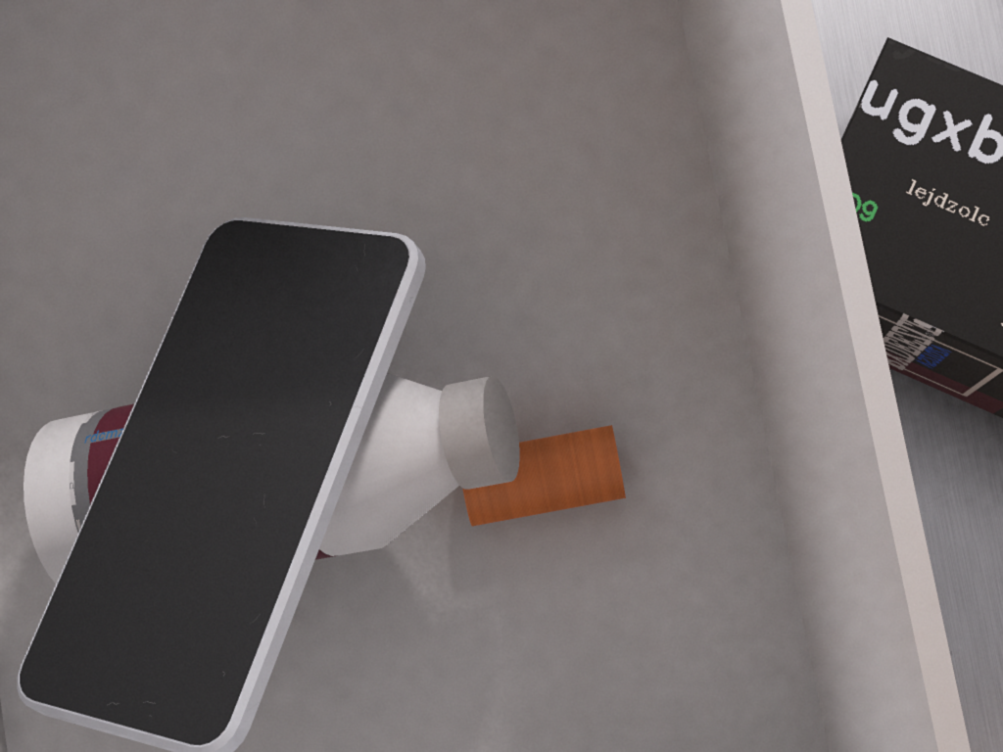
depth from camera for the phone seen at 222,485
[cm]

50.5 cm

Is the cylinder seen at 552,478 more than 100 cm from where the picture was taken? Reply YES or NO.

NO

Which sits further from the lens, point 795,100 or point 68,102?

point 68,102

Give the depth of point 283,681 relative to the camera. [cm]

57.9 cm

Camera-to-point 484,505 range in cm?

56.2 cm

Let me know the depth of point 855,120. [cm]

51.5 cm

